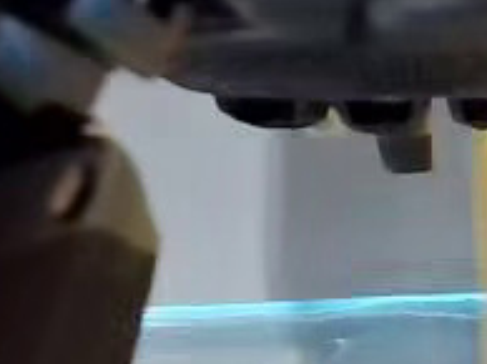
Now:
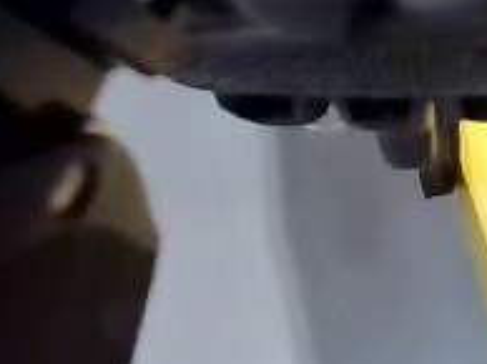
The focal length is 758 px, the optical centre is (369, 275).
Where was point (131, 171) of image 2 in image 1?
on the gripper
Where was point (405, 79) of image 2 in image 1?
on the gripper
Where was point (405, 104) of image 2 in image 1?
on the gripper
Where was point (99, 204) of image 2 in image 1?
on the gripper
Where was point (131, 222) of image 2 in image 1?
on the gripper
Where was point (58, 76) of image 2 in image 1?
on the gripper
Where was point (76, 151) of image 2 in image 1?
on the gripper
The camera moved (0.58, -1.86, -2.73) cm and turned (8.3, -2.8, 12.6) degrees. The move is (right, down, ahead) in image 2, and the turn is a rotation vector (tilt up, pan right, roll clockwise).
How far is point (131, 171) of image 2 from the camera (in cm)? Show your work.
In image 1: it moves with the camera, so can't triangulate
Estimated depth ≈ 7.1 cm
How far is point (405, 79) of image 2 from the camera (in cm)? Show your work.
In image 1: it moves with the camera, so can't triangulate
Estimated depth ≈ 7.1 cm
